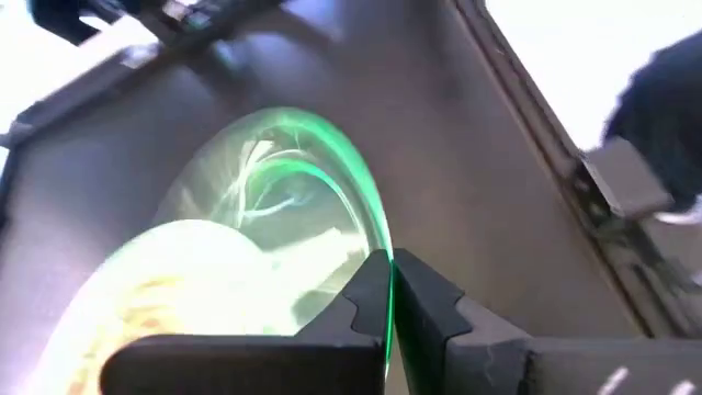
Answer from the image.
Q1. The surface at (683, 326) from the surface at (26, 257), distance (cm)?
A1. 66.9

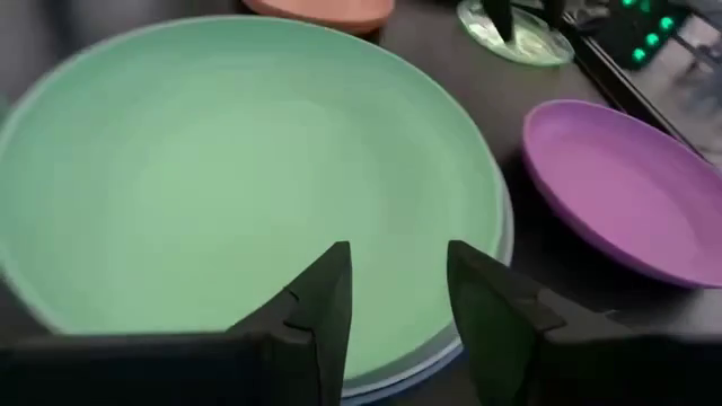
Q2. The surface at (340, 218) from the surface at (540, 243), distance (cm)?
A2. 14.8

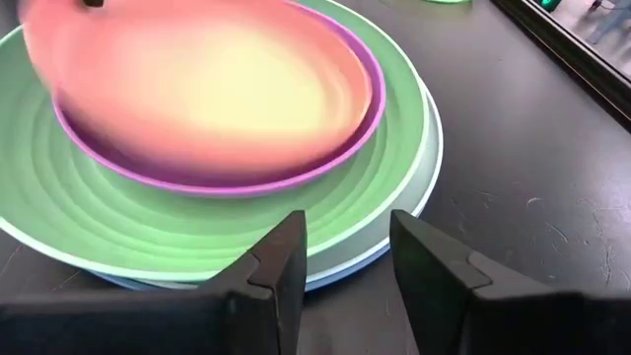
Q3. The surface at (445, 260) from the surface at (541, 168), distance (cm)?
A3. 23.9

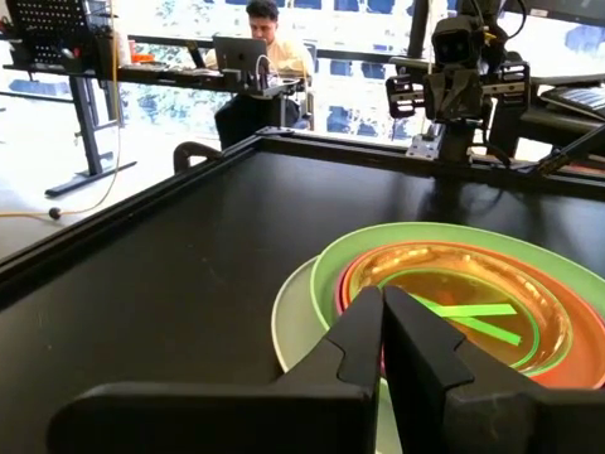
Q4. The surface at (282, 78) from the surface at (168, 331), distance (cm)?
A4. 219.4

